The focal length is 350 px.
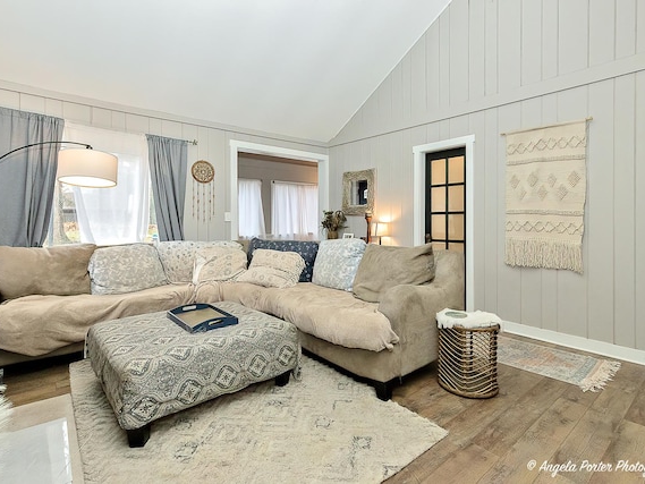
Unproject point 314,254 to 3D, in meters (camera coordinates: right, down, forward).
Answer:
(-0.08, 0.13, 3.56)

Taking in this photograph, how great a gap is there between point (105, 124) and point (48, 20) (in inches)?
38.7

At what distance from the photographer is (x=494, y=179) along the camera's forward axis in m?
3.43

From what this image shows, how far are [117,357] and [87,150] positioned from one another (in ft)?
6.60

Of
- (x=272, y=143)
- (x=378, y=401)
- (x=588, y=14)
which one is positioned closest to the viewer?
(x=378, y=401)

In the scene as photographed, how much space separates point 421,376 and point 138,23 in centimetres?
363

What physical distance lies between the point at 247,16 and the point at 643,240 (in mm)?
3812

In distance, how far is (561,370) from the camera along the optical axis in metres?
2.47

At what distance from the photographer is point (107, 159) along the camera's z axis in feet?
9.70

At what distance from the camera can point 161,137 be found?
3.92m

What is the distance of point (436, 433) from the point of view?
1711 millimetres

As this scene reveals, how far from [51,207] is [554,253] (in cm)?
459

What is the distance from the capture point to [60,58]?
3109 millimetres

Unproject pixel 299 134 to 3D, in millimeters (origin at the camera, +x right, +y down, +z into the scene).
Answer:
(-317, -1528, 5008)

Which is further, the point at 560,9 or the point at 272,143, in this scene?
the point at 272,143

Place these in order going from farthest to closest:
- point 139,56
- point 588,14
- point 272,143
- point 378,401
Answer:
point 272,143, point 139,56, point 588,14, point 378,401

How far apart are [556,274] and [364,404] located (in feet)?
7.21

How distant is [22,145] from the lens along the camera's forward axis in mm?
3198

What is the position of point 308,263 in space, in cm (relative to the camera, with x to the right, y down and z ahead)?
(-13, 22, 352)

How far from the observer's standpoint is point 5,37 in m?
2.85

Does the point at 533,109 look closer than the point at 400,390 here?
No

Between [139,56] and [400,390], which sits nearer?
[400,390]

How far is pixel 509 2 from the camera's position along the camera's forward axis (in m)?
3.29
